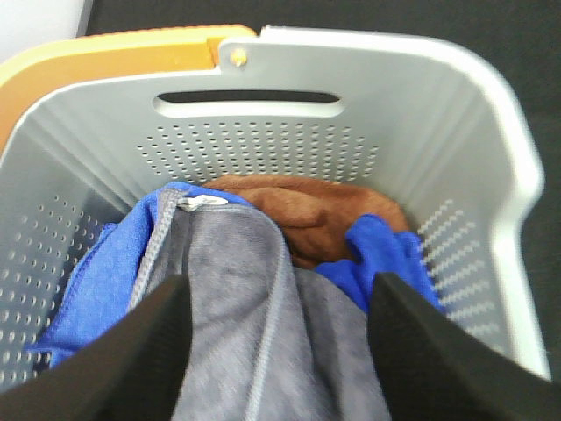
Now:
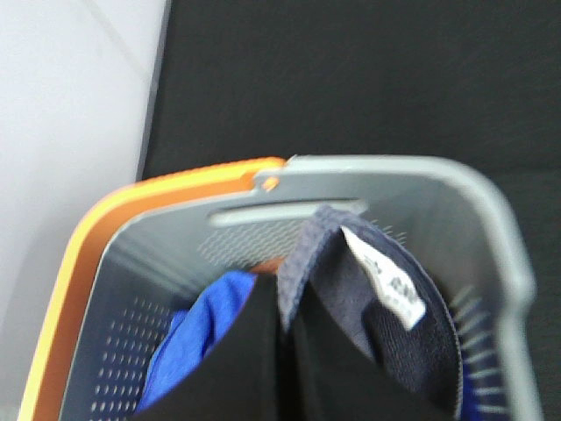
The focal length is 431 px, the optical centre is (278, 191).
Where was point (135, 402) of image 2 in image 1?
[49, 317]
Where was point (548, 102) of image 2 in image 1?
out of view
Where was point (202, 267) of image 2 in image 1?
[144, 169]
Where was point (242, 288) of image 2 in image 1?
hidden
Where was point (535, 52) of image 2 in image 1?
out of view
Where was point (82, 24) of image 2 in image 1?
out of view
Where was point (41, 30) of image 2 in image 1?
out of view
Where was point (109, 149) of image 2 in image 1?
[34, 29]
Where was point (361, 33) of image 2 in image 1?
out of view
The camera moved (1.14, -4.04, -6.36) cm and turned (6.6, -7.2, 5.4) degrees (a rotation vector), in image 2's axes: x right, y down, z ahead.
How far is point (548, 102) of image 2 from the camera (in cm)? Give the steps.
In image 1: out of view, so can't triangulate
Depth by eye ≈ 46.1 cm
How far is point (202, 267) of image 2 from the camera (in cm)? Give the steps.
In image 1: (144, 169)
Lens distortion: small
With the camera's turn undone = (144, 169) rotated by (-6.6, 7.2, -5.4) degrees = (202, 228)
Shift in y = 228 - 267 = -39 px
Pixels from centre = 228 - 191 = 37 px
Depth = (focal length × move down - pixels from centre × move ahead) / shift = (431 × (-4.04) - 37 × (-6.36)) / (-39) = (-1741.24 - (-235.32)) / (-39) = -1505.92 / (-39) = 38.6 cm
